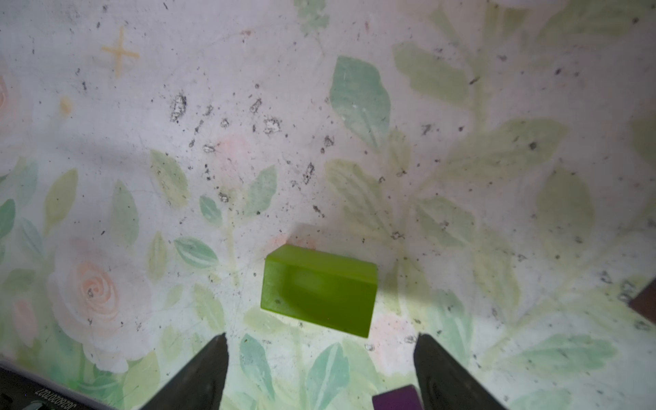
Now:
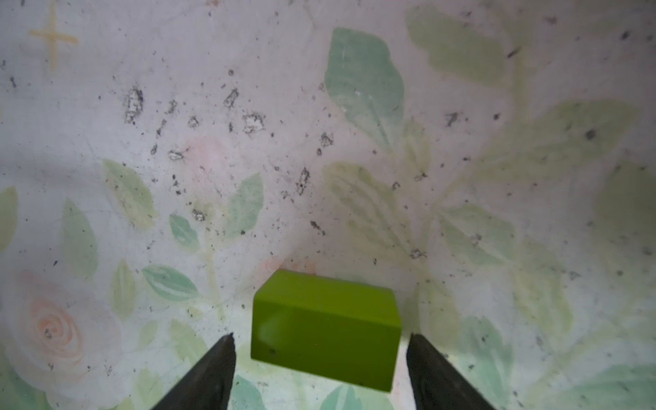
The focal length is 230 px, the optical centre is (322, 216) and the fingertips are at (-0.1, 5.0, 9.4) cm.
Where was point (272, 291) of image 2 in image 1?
[280, 256]
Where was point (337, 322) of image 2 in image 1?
[329, 279]
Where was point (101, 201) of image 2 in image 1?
[146, 183]
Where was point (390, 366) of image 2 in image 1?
[368, 316]
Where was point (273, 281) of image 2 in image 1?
[281, 250]
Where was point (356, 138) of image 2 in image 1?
[351, 141]
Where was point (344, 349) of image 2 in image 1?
[334, 301]
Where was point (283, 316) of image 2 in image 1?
[288, 274]
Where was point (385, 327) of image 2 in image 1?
[366, 284]
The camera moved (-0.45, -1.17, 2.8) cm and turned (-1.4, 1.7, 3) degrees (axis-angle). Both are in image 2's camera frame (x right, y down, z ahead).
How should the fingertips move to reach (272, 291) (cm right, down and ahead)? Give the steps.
In image 1: (280, 256)
Lens distortion: small
Corrected for the turn = (280, 256) rotated by (1.4, -1.7, -3) degrees = (275, 253)
Disparity in y = 253 − 291 = -38 px
Pixels from centre = 253 − 216 = 37 px
Depth = (focal length × move down − pixels from centre × move ahead) / disparity = (230 × (-1.17) − 37 × 2.8) / (-38) = (-269.1 − 103.6) / (-38) = -372.7 / (-38) = 9.8 cm
Right of the camera ≈ -2.1 cm
Down from the camera ≈ 3.0 cm
From the fingertips = (right, down, depth) − fingertips = (-2.1, 3.0, 9.8) − (-0.1, 5.0, 9.4) = (-2.0, -2.0, 0.4) cm
Would the fingertips close on that exact spot? maybe
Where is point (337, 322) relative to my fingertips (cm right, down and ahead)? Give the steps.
In image 1: (329, 279)
Lens distortion: small
Corrected for the turn = (329, 279) rotated by (1.4, -1.7, -3) degrees = (325, 273)
Disparity in y = 273 − 322 = -49 px
Pixels from centre = 273 − 216 = 57 px
Depth = (focal length × move down − pixels from centre × move ahead) / disparity = (230 × (-1.17) − 57 × 2.8) / (-49) = (-269.1 − 159.6) / (-49) = -428.7 / (-49) = 8.7 cm
Right of the camera ≈ 0.6 cm
Down from the camera ≈ 3.8 cm
From the fingertips = (right, down, depth) − fingertips = (0.6, 3.8, 8.7) − (-0.1, 5.0, 9.4) = (0.7, -1.2, -0.7) cm
Would the fingertips close on that exact spot? maybe
